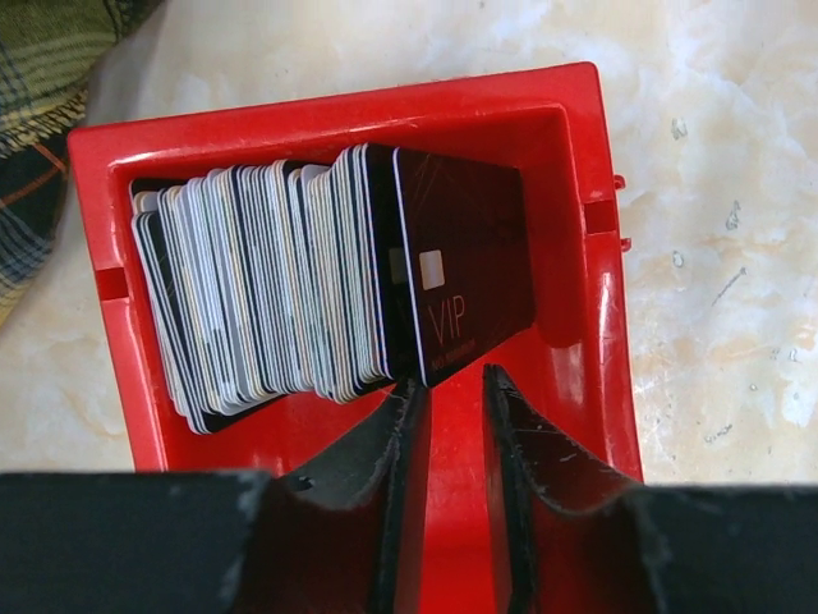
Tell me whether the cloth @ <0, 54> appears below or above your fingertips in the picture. above
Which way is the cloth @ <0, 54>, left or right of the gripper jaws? left
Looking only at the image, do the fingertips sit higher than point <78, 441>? yes
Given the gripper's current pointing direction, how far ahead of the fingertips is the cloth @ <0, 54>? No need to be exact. approximately 7 cm
